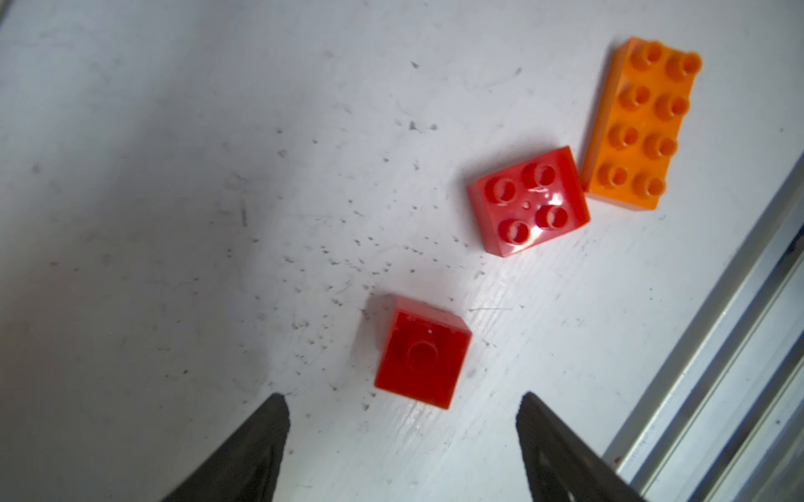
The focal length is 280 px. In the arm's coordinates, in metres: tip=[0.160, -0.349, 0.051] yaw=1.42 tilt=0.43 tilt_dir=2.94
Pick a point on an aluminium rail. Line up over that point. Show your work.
Aluminium rail: pixel (717, 347)
Where the gripper would land: (399, 379)
Error right in the picture ≈ 0.155 m
Error up in the picture ≈ 0.001 m
Picture right, in the arm's axes = (cos(yaw), sin(yaw)) = (cos(1.42), sin(1.42)) = (0.150, 0.989)
Picture up, in the arm's axes = (-sin(yaw), cos(yaw)) = (-0.989, 0.150)
Move = error right · picture right + error up · picture up = 0.155 · (0.150, 0.989) + 0.001 · (-0.989, 0.150) = (0.022, 0.153) m
New position = tip + move = (0.160, -0.349) + (0.022, 0.153) = (0.182, -0.196) m
Length of the move = √(0.022² + 0.153²) = 0.155 m
Lined up to begin with (within 0.02 m)? 0.155 ≥ 0.02, so no
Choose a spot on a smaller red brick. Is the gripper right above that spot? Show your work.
Smaller red brick: pixel (422, 352)
Where the gripper would land: (399, 379)
Error right in the picture ≈ 0.010 m
Error up in the picture ≈ 0.011 m
Picture right, in the arm's axes = (cos(yaw), sin(yaw)) = (cos(1.42), sin(1.42)) = (0.150, 0.989)
Picture up, in the arm's axes = (-sin(yaw), cos(yaw)) = (-0.989, 0.150)
Move = error right · picture right + error up · picture up = 0.010 · (0.150, 0.989) + 0.011 · (-0.989, 0.150) = (-0.009, 0.012) m
New position = tip + move = (0.160, -0.349) + (-0.009, 0.012) = (0.151, -0.337) m
Length of the move = √((-0.009)² + 0.012²) = 0.015 m
Lined up (within 0.02 m)? 0.015 < 0.02, so yes
